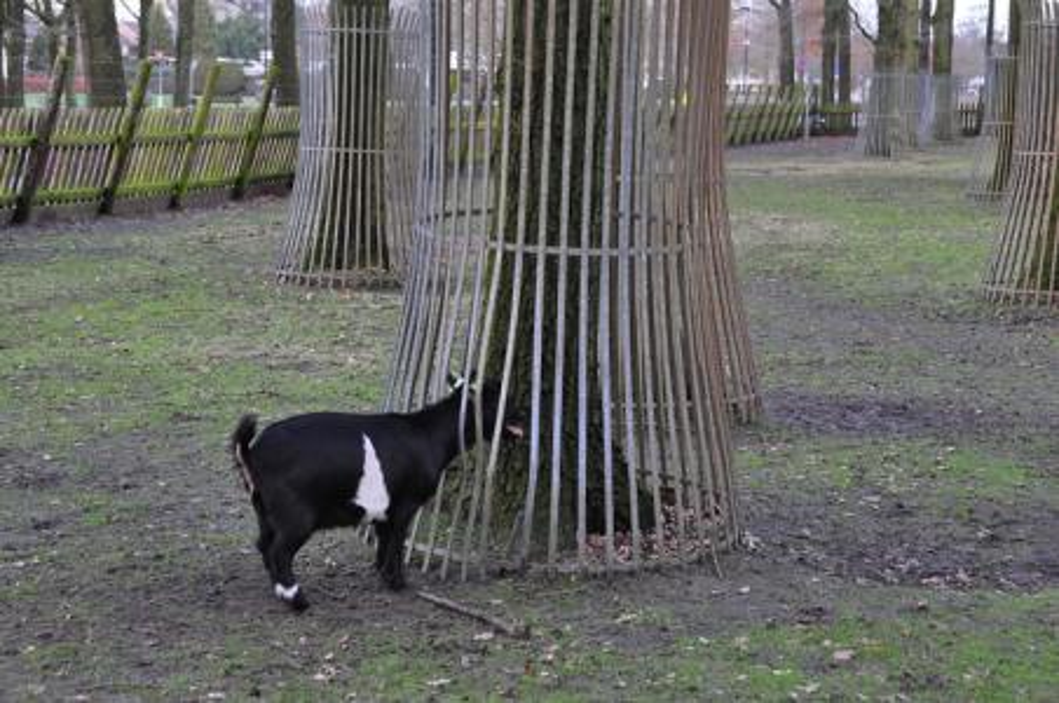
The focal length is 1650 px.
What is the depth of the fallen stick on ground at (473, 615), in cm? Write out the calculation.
Opposite edges: (414, 594), (530, 635)
True size ≈ 39.8 cm
Size in pixels = √((530 − 414)² + (635 − 594)²) = 123 px
Depth = focal length × true size / size in pixels = 1650 × 39.8 / 123 = 533.9 cm
